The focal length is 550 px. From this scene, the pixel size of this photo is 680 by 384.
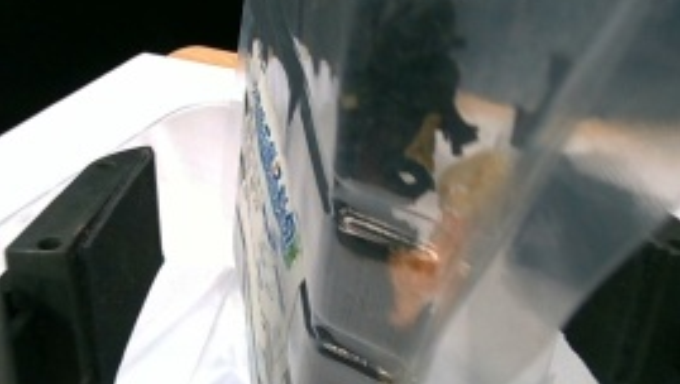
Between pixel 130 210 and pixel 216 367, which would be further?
pixel 216 367

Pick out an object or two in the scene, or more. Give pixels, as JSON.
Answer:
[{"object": "clear plastic bag", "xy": [514, 114]}]

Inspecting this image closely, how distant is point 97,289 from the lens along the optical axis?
0.07 m

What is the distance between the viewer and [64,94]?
3.652ft

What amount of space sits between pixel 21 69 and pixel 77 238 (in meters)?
1.16

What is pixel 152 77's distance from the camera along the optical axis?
1.637 feet

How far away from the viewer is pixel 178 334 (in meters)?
0.26

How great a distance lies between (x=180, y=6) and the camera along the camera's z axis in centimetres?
127.5

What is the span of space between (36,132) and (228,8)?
1028 millimetres

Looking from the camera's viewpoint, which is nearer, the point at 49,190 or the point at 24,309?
the point at 24,309

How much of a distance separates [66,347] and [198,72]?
0.45 meters

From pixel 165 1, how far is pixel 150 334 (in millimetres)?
1155

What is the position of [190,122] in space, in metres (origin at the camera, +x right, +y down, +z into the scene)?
(-0.067, -0.031, 0.240)

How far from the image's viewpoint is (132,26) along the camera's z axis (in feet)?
3.92

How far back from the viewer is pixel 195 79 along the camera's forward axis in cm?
47.9

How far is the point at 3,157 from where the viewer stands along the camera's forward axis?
0.42 m

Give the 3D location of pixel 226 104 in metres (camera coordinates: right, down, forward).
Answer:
(-0.051, -0.039, 0.241)

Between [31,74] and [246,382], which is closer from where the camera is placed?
[246,382]
